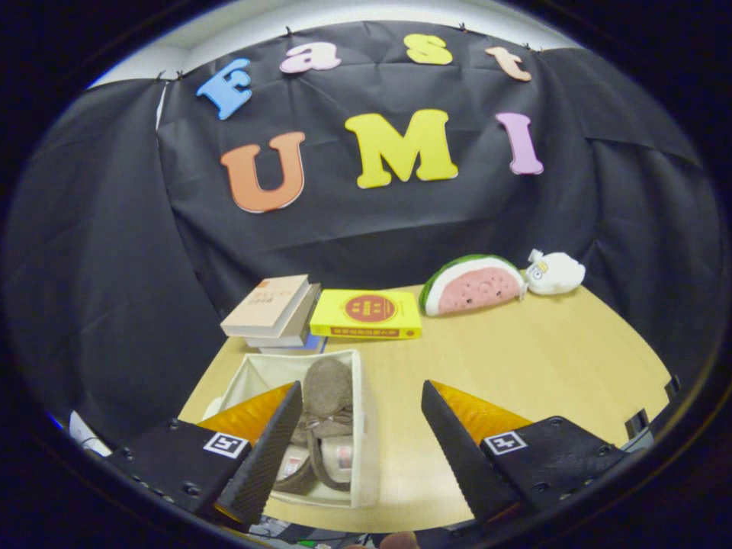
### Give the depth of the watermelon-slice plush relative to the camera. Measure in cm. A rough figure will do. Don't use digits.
sixty centimetres

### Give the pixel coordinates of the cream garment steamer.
not found

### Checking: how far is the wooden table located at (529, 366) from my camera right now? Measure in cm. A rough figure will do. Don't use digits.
forty centimetres

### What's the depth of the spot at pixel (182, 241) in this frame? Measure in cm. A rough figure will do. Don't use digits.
eighty centimetres

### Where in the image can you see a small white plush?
(554, 273)

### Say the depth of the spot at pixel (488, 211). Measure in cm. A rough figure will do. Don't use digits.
eighty-two centimetres

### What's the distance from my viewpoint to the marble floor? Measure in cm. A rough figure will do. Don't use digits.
marble floor not found

